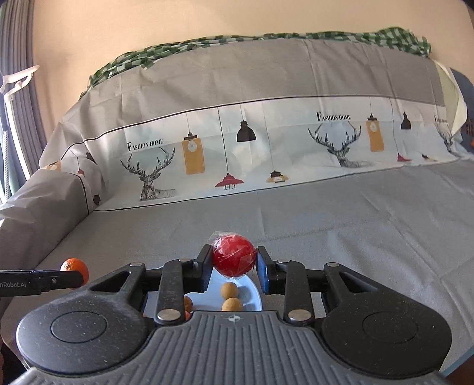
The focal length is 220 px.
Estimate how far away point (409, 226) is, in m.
0.341
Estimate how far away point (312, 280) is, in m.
0.087
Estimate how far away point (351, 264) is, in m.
0.307
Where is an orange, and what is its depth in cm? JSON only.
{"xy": [73, 264], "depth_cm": 19.9}
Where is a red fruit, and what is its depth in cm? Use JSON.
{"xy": [234, 256], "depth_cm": 12.6}
